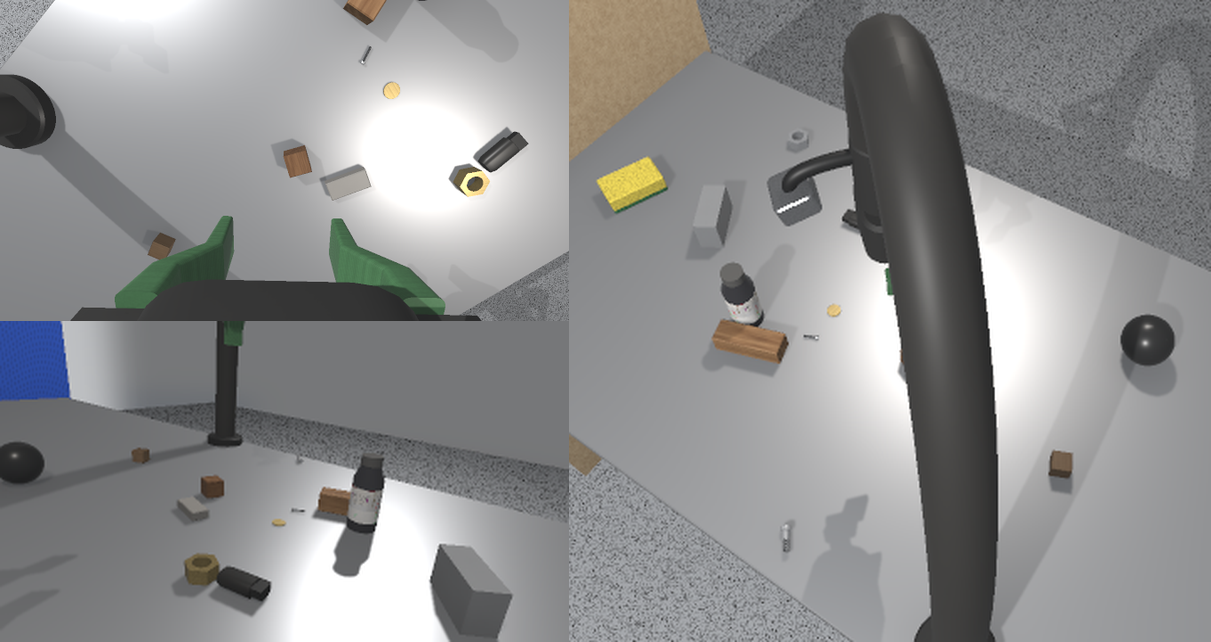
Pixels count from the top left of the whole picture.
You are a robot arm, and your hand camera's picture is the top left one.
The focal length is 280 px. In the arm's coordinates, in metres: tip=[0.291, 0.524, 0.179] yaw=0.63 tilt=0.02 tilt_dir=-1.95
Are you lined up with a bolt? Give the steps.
Bolt: at (365, 56)
Going straight down, the gripper lands at: (287, 136)
Gap right in the picture ≈ 0.088 m
Gap up in the picture ≈ 0.098 m
Picture right, in the arm's axes = (cos(yaw), sin(yaw)) = (cos(0.63), sin(0.63)) = (0.808, 0.589)
Picture up, in the arm's axes = (-sin(yaw), cos(yaw)) = (-0.589, 0.808)
Move = gap right · picture right + gap up · picture up = 0.088 · (0.808, 0.589) + 0.098 · (-0.589, 0.808) = (0.013, 0.131) m
Goal = tip + move = (0.291, 0.524) + (0.013, 0.131) = (0.304, 0.655) m
Length of the move = √(0.013² + 0.131²) = 0.132 m
Lined up (within 0.02 m)? 0.132 ≥ 0.02, so no
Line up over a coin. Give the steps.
Coin: at (391, 90)
Going straight down, the gripper lands at: (287, 136)
Gap right in the picture ≈ 0.124 m
Gap up in the picture ≈ 0.061 m
Picture right, in the arm's axes = (cos(yaw), sin(yaw)) = (cos(0.63), sin(0.63)) = (0.808, 0.589)
Picture up, in the arm's axes = (-sin(yaw), cos(yaw)) = (-0.589, 0.808)
Move = gap right · picture right + gap up · picture up = 0.124 · (0.808, 0.589) + 0.061 · (-0.589, 0.808) = (0.064, 0.122) m
Goal = tip + move = (0.291, 0.524) + (0.064, 0.122) = (0.355, 0.646) m
Length of the move = √(0.064² + 0.122²) = 0.138 m
Lined up to begin with (within 0.02 m)? 0.138 ≥ 0.02, so no
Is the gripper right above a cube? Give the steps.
Cube: at (297, 162)
Going straight down, the gripper lands at: (287, 136)
Gap right in the picture ≈ 0.013 m
Gap up in the picture ≈ -0.024 m
Picture right, in the arm's axes = (cos(yaw), sin(yaw)) = (cos(0.63), sin(0.63)) = (0.808, 0.589)
Picture up, in the arm's axes = (-sin(yaw), cos(yaw)) = (-0.589, 0.808)
Move = gap right · picture right + gap up · picture up = 0.013 · (0.808, 0.589) + (-0.024) · (-0.589, 0.808) = (0.025, -0.012) m
Goal = tip + move = (0.291, 0.524) + (0.025, -0.012) = (0.316, 0.512) m
Length of the move = √(0.025² + (-0.012)²) = 0.028 m
Lined up (within 0.02 m)? 0.028 ≥ 0.02, so no
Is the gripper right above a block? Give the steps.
Block: at (348, 183)
Going straight down, the gripper lands at: (287, 136)
Gap right in the picture ≈ 0.080 m
Gap up in the picture ≈ -0.056 m
Picture right, in the arm's axes = (cos(yaw), sin(yaw)) = (cos(0.63), sin(0.63)) = (0.808, 0.589)
Picture up, in the arm's axes = (-sin(yaw), cos(yaw)) = (-0.589, 0.808)
Move = gap right · picture right + gap up · picture up = 0.080 · (0.808, 0.589) + (-0.056) · (-0.589, 0.808) = (0.098, 0.002) m
Goal = tip + move = (0.291, 0.524) + (0.098, 0.002) = (0.389, 0.526) m
Length of the move = √(0.098² + 0.002²) = 0.098 m
Lined up (within 0.02 m)? 0.098 ≥ 0.02, so no
